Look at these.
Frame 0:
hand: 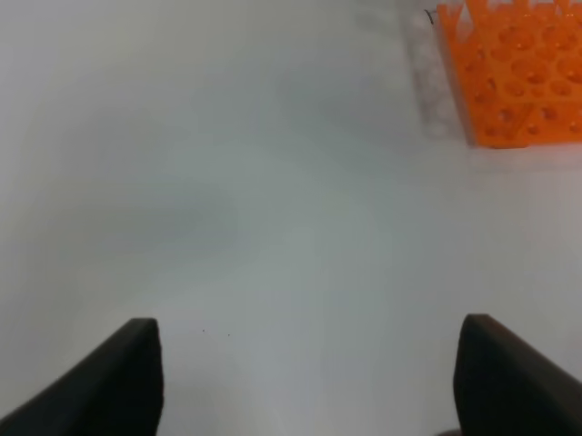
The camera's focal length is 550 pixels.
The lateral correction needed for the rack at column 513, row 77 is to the right.
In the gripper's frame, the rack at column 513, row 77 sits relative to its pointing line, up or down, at 1.2 cm up.
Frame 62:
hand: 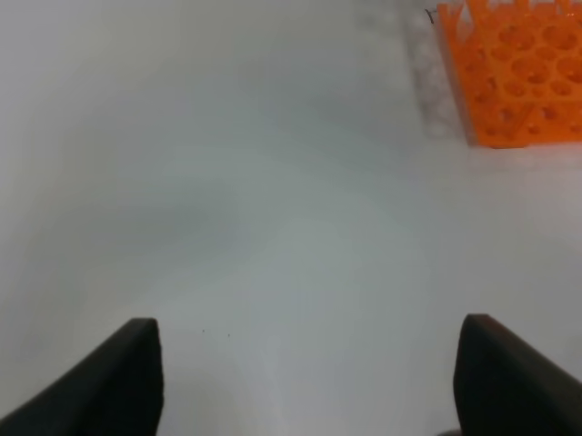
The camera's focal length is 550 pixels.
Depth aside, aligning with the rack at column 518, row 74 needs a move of 16.5 cm right and 1.4 cm up.
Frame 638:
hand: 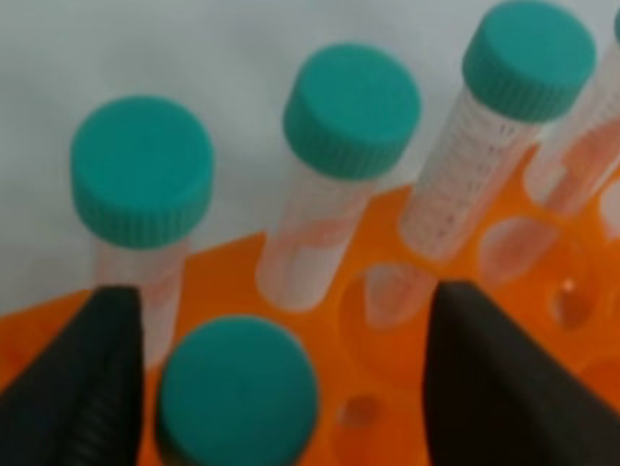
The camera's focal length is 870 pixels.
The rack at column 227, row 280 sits 5.8 cm from the gripper's fingertips.
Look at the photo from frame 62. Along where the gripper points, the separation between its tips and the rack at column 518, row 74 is 32.3 cm.
